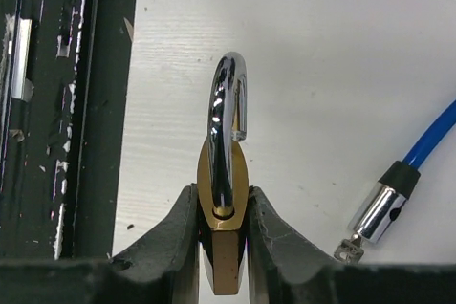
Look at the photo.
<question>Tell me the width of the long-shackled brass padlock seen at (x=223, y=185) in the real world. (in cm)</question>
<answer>approx. 1.7 centimetres</answer>
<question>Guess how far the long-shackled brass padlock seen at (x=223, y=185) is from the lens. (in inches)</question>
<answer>approx. 4.3 inches</answer>
